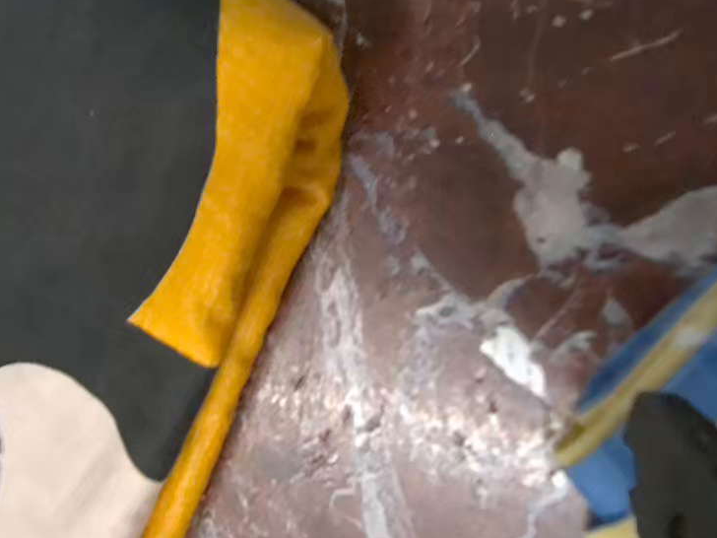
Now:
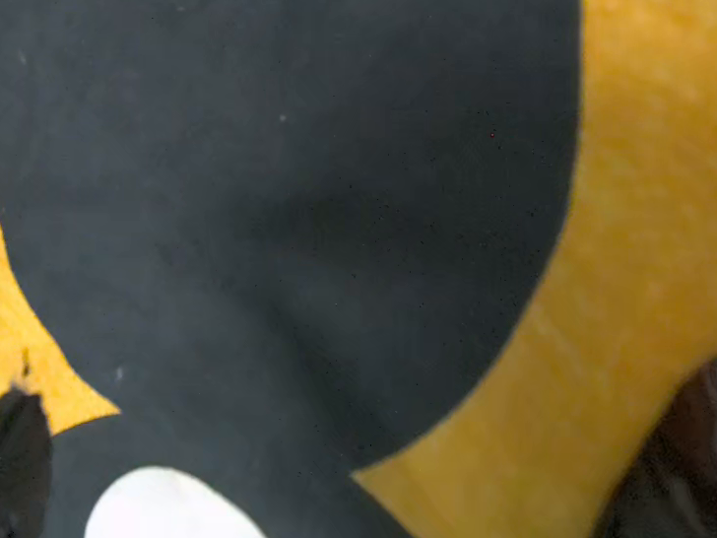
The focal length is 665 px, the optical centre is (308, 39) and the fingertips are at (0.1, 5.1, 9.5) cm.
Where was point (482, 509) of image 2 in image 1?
[185, 307]
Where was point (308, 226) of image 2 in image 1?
[106, 179]
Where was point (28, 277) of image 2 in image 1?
out of view
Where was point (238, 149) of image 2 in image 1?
[68, 138]
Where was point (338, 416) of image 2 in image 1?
[122, 288]
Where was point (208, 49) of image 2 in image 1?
[50, 76]
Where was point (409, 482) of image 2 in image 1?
[154, 309]
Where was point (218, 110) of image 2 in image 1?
[56, 115]
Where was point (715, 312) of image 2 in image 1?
[264, 178]
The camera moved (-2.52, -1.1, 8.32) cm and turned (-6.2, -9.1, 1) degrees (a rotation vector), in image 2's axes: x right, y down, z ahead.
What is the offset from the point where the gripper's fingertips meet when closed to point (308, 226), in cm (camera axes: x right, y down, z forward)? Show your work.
In image 1: (106, 179)
Lens distortion: small
With the camera's turn undone = (106, 179) rotated by (6.2, 9.1, -1) degrees = (221, 104)
Shift in y = 104 - 226 = -122 px
Pixels from centre = 104 - 39 = 65 px
Depth = (focal length × move down - pixels from centre × move ahead) / shift = (665 × (-1.1) - 65 × 8.32) / (-122) = (-731.5 - 540.8) / (-122) = -1272.3 / (-122) = 10.4 cm
Right of the camera ≈ 0.0 cm
Down from the camera ≈ 2.7 cm
Offset = (right, down, depth) - fingertips = (0.0, 2.7, 10.4) - (0.1, 5.1, 9.5) = (-0.1, -2.4, 0.9) cm
Would closing now pinch that exact spot? no
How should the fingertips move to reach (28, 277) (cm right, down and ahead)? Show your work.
In image 1: out of view, so can't triangulate
Depth ≈ 15.0 cm
Right of the camera ≈ -6.3 cm
Down from the camera ≈ 5.0 cm
Offset = (right, down, depth) - fingertips = (-6.3, 5.0, 15.0) - (0.1, 5.1, 9.5) = (-6.4, -0.1, 5.5) cm
Would closing now pinch that exact spot? no
